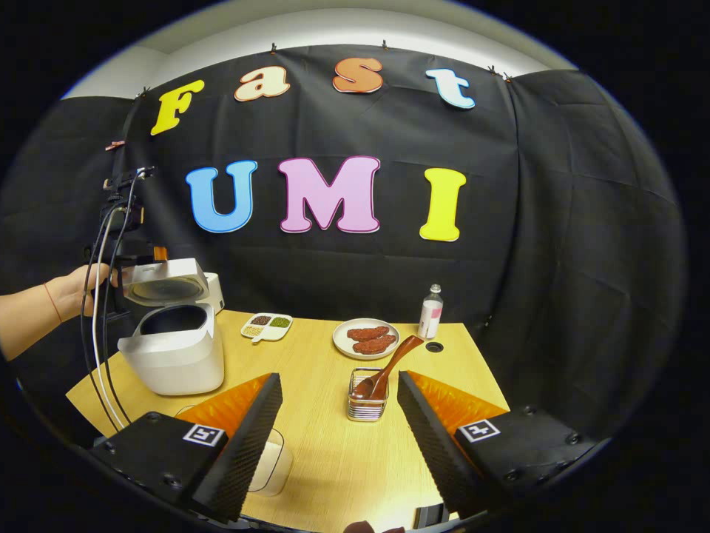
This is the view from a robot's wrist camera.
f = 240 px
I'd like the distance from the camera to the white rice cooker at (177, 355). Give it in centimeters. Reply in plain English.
The white rice cooker at (177, 355) lies at roughly 34.2 centimeters from the camera.
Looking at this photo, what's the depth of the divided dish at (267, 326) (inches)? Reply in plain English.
The divided dish at (267, 326) is at a depth of 29.1 inches.
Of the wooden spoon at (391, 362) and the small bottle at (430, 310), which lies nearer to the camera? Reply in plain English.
Between the wooden spoon at (391, 362) and the small bottle at (430, 310), the one that comes first in depth is the wooden spoon.
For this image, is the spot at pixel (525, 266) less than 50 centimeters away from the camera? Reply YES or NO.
NO
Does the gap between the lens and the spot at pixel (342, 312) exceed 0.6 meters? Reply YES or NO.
YES
